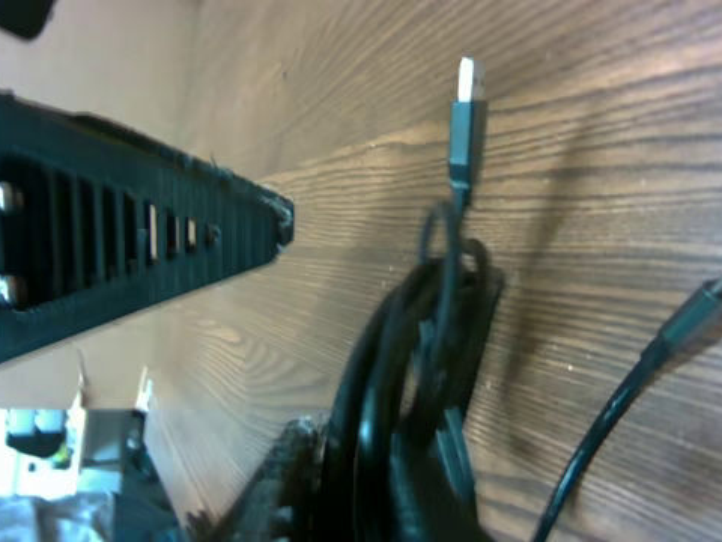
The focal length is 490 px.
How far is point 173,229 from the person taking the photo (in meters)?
0.121

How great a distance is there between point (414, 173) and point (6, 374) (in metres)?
0.799

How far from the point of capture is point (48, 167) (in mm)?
112

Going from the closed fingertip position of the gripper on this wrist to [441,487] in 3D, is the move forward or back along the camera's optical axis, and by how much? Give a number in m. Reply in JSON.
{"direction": "back", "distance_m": 0.027}

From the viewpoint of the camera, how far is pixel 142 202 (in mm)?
118

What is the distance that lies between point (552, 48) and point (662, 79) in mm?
55

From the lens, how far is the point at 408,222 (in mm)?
284

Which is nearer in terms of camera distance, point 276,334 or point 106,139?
point 106,139

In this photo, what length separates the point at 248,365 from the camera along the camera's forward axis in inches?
18.68

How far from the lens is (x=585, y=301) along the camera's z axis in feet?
0.604

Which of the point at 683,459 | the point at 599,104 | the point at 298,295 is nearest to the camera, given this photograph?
the point at 683,459

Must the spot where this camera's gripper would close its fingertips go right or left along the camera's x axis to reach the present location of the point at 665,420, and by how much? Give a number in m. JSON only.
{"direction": "right", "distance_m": 0.098}

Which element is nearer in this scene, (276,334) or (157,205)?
(157,205)

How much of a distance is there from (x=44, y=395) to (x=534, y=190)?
876 millimetres

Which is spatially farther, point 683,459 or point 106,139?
point 683,459

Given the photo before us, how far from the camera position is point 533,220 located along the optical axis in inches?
8.22

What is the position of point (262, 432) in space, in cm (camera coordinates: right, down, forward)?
(-8.6, 14.1, 42.7)

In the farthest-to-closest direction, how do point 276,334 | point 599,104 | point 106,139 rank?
point 276,334 → point 599,104 → point 106,139

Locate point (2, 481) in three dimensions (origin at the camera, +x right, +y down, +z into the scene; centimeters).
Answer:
(-226.5, 132.6, 306.2)

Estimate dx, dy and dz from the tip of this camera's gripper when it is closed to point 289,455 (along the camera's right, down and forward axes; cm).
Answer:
(-1.1, -0.5, -1.8)

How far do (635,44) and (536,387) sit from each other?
0.136m

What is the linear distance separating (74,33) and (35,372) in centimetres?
56.2

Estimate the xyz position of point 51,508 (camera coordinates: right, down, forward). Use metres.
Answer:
(-0.636, 0.488, 0.997)

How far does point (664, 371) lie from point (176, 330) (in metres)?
0.707

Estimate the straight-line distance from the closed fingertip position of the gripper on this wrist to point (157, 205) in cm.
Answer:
7.4

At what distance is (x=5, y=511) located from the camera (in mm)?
957

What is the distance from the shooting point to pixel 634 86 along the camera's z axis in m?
0.177
